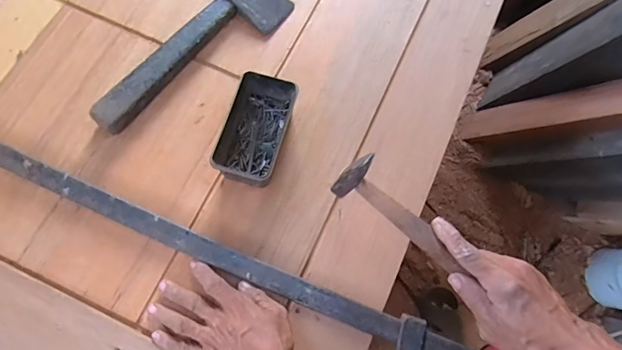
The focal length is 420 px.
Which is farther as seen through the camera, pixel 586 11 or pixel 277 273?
pixel 586 11

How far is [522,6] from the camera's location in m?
1.254

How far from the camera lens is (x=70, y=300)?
50.9 centimetres

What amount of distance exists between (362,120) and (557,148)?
0.744 meters

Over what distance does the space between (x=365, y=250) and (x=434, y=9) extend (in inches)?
15.63

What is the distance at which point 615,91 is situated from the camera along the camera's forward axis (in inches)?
45.19

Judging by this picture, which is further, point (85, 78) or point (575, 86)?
point (575, 86)

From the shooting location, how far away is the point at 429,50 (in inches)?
25.22

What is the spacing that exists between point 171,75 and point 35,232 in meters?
0.272

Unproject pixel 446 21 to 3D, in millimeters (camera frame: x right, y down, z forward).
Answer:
(211, -239, 655)

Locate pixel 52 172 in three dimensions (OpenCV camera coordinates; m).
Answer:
(-0.336, -0.003, 0.547)

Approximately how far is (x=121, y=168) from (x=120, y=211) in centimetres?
6.4

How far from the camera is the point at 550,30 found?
3.722 feet

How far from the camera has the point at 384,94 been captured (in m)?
0.618

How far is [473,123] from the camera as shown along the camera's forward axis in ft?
4.230

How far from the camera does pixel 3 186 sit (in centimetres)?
55.6

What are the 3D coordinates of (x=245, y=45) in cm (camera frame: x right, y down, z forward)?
(-9.9, -19.5, 63.2)

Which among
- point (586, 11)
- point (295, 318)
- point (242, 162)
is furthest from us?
point (586, 11)

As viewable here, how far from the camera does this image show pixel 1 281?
513 millimetres

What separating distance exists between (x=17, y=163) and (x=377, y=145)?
0.478 meters

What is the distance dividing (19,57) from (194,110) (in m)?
0.272

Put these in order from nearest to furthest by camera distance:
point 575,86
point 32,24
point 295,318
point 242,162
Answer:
point 295,318, point 242,162, point 32,24, point 575,86

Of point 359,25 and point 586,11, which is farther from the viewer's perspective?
point 586,11
